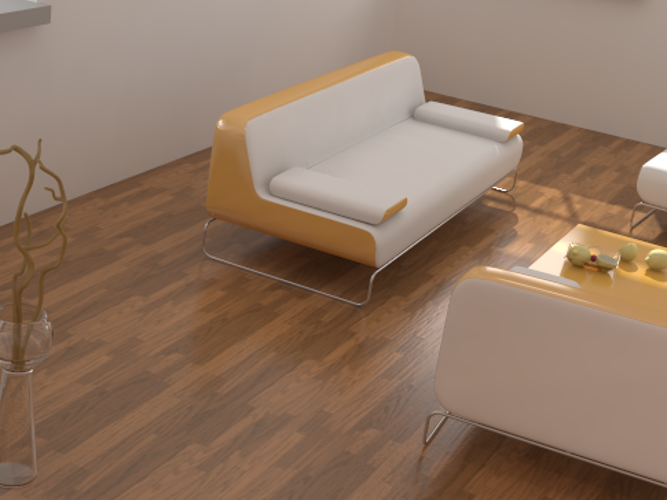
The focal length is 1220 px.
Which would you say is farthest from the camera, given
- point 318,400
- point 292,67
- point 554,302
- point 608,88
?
point 608,88

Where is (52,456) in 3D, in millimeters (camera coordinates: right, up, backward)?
(-870, -644, -3725)

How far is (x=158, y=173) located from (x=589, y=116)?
3327 millimetres

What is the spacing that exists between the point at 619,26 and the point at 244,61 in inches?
103

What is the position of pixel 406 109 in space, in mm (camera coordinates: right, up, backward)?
(386, 758, -6626)

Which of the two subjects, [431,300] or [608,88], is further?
[608,88]

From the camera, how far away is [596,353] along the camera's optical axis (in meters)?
3.77

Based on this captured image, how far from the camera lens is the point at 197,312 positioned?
15.9ft

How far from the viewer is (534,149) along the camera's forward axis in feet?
25.4

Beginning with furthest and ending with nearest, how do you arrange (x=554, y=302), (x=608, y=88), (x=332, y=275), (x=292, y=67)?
(x=608, y=88)
(x=292, y=67)
(x=332, y=275)
(x=554, y=302)

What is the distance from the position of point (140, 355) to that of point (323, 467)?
2.97 feet

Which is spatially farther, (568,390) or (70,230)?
(70,230)

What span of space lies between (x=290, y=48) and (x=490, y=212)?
1.77 metres

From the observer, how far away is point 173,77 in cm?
635

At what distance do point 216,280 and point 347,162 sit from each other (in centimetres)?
96

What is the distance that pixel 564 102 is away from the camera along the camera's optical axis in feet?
27.5

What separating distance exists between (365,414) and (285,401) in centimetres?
28

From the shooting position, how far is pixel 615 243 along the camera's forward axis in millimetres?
5837

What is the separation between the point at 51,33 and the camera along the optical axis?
5.32 meters

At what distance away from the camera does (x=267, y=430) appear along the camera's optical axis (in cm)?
407

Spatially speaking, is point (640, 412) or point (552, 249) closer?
point (640, 412)

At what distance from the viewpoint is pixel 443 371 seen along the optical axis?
3.98 m

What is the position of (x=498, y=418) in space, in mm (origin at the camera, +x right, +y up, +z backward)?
(519, -535, -3957)
